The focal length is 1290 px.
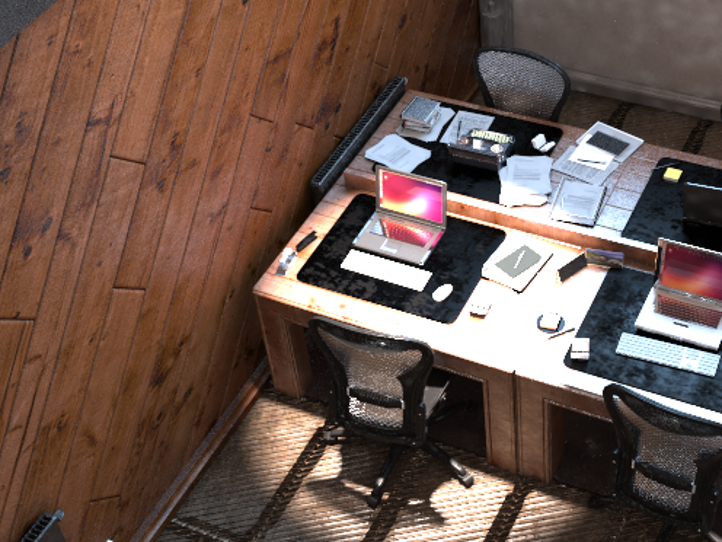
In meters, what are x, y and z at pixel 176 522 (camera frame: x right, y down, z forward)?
(-0.87, 1.19, 6.27)

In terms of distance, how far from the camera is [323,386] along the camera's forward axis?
22.2 feet

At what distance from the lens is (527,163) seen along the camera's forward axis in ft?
22.0

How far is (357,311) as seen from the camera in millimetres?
6091

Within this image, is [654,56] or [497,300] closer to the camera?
[497,300]

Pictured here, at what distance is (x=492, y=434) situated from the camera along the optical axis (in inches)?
241

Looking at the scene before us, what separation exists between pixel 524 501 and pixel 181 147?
90.5 inches

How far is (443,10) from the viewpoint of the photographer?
25.4ft

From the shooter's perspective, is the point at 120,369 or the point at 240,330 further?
the point at 240,330

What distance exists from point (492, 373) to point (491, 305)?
366 millimetres

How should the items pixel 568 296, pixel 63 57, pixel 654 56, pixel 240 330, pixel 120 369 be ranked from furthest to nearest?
pixel 654 56 > pixel 240 330 > pixel 568 296 > pixel 120 369 > pixel 63 57

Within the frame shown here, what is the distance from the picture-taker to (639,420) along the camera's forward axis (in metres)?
5.54

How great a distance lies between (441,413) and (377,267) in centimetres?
80

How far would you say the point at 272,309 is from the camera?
6.29 metres

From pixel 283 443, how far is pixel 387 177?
4.68 feet

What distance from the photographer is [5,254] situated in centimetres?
475

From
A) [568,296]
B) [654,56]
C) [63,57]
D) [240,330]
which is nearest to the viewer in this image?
[63,57]

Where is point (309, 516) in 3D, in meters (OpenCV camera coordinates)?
(-0.24, 1.16, 6.20)

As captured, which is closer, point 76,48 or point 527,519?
point 76,48

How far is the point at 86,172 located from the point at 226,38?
101 centimetres

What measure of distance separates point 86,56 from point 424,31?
3109 millimetres

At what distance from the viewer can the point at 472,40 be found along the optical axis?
8280mm

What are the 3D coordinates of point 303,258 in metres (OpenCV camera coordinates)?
(-0.28, -0.06, 6.39)
